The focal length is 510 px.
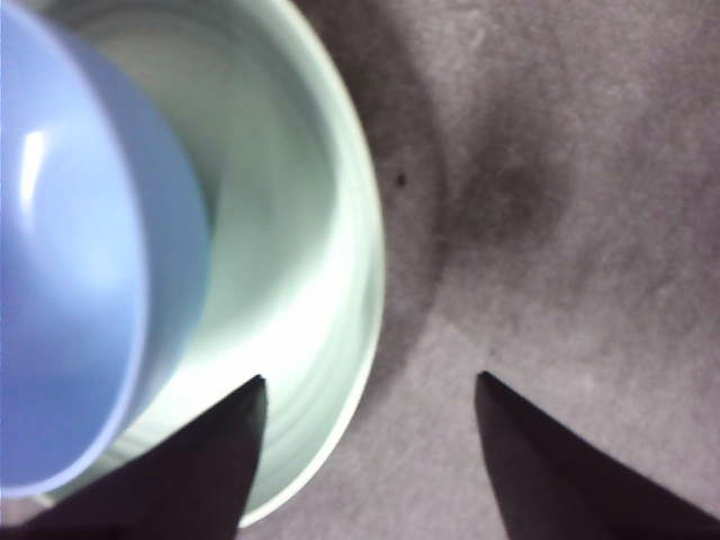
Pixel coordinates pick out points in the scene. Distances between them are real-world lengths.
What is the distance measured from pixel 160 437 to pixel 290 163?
118 mm

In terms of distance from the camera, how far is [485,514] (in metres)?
0.16

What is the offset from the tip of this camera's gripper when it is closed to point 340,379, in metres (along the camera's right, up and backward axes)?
(-0.009, -0.003, -0.026)

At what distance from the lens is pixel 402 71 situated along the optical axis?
5.84 inches

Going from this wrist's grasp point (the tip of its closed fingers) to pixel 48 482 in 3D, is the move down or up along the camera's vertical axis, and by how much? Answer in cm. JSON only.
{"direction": "down", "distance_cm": 2.6}

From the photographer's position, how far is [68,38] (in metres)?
0.12

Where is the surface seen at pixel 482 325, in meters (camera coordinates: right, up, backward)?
(0.034, -0.017, -0.152)

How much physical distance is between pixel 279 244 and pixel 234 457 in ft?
0.27

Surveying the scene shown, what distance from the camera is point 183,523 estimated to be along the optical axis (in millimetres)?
81

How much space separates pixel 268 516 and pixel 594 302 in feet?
0.46

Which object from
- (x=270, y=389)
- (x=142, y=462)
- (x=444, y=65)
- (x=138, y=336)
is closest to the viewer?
(x=142, y=462)

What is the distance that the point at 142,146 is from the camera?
119 mm

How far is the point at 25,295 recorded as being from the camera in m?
0.19

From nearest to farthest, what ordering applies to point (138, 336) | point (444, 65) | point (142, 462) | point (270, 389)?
1. point (142, 462)
2. point (138, 336)
3. point (444, 65)
4. point (270, 389)

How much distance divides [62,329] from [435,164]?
0.14 meters

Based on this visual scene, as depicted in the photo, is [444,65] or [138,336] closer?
[138,336]

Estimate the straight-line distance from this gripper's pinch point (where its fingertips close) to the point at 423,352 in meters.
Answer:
0.04

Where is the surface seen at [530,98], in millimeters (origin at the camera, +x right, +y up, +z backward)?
(44, 46, -138)

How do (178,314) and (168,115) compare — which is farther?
(168,115)

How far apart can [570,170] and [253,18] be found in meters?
0.11

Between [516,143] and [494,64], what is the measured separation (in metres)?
0.02

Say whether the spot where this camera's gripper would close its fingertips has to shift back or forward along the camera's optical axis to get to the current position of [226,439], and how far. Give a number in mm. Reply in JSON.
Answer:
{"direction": "back", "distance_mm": 28}

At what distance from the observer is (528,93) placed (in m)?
0.14

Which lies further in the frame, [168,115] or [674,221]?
[168,115]

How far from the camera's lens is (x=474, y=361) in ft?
0.51

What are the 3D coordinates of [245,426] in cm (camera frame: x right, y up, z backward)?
(-2.5, -3.3, -10.5)

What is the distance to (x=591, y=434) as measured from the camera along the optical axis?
14.7 cm
